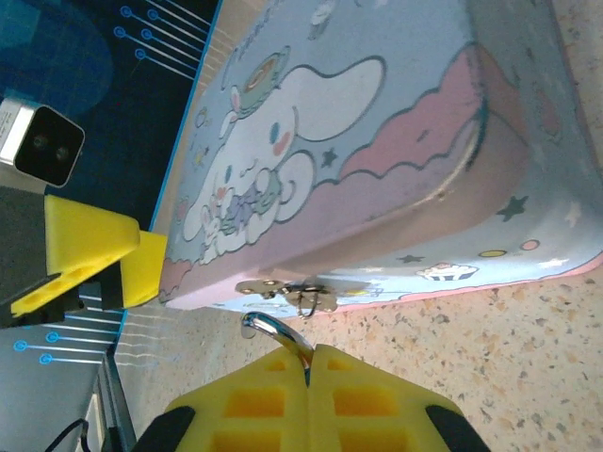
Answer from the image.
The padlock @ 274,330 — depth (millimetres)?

84 mm

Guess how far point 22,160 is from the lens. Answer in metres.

0.207 m

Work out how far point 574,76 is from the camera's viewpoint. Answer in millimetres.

121 mm

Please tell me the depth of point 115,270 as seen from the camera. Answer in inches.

10.0 in

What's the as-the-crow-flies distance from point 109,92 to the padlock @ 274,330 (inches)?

26.8 in

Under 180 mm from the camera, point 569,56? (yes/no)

yes

